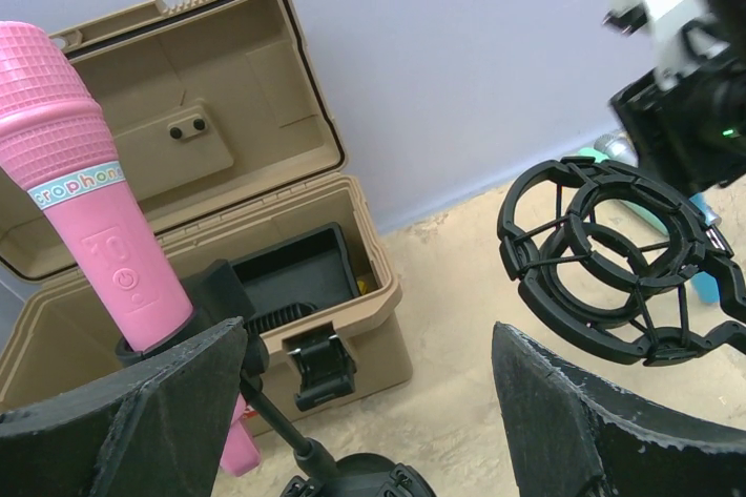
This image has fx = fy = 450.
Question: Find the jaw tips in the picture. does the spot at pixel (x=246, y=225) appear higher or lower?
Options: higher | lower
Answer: higher

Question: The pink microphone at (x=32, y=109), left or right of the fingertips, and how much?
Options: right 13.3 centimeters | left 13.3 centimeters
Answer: left 13.3 centimeters

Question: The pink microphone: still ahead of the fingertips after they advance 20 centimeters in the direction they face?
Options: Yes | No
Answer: No

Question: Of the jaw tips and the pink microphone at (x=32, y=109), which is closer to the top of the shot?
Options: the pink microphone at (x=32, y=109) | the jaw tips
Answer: the pink microphone at (x=32, y=109)

